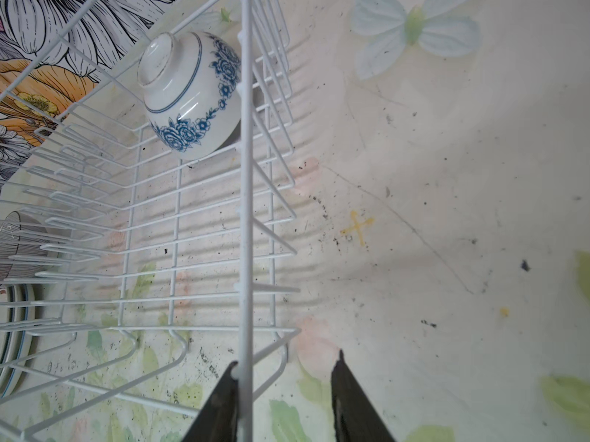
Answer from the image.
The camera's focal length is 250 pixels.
Query: Let me know the depth of the spot at pixel 578,393.
a. 18.6 cm b. 8.0 cm c. 5.2 cm d. 12.2 cm
Result: d.
Query: How far is the spot at pixel 496,155 from me, looking through this camera?
a. 16.0 cm b. 4.9 cm c. 8.8 cm d. 2.7 cm
Result: a.
Query: Given 30 cm, is the spot at pixel 505,259 nearer the camera than that?
a. Yes b. No
Result: a.
Query: How far away from the viewer does the spot at pixel 552,143 sit?
a. 8.9 cm b. 15.0 cm c. 25.3 cm d. 42.7 cm
Result: b.
Query: In this picture, how far from the camera is the spot at pixel 430,148?
a. 17.8 cm b. 50.1 cm c. 29.9 cm
Result: a.
Query: What's the camera depth reading for the spot at pixel 400,168?
a. 4.5 cm b. 9.1 cm c. 37.2 cm d. 18.4 cm
Result: d.
